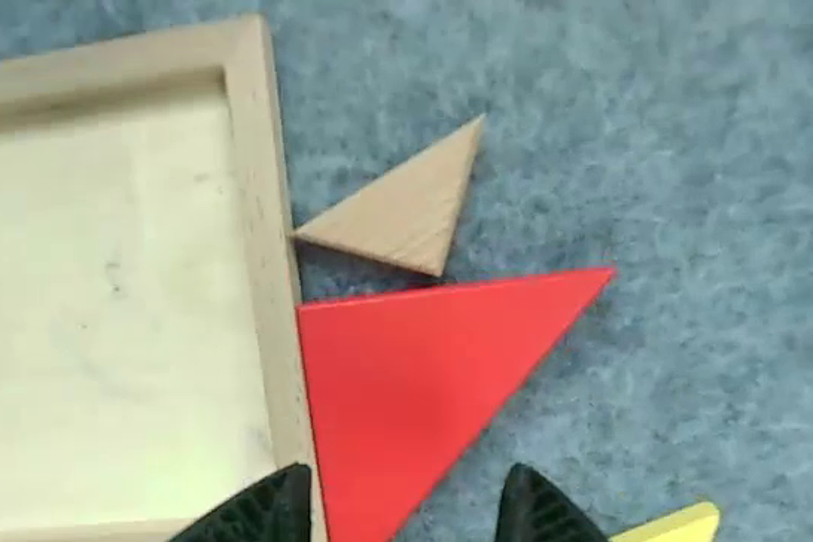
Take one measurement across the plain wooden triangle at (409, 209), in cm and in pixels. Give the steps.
Physical span ≈ 2.3 cm
Edge pixels: (386, 172), (444, 265)
Span in the image = √((444 − 386)² + (265 − 172)²) = 110 px
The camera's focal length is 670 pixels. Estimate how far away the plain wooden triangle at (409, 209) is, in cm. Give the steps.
Distance = focal length × physical span / span in the image = 670 × 2.3 / 110 = 14.0 cm
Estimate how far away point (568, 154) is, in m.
0.140
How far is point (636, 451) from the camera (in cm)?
14.4
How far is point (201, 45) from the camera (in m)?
0.145
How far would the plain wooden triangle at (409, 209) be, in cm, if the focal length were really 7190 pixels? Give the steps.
Distance = focal length × physical span / span in the image = 7190 × 2.3 / 110 = 150.3 cm
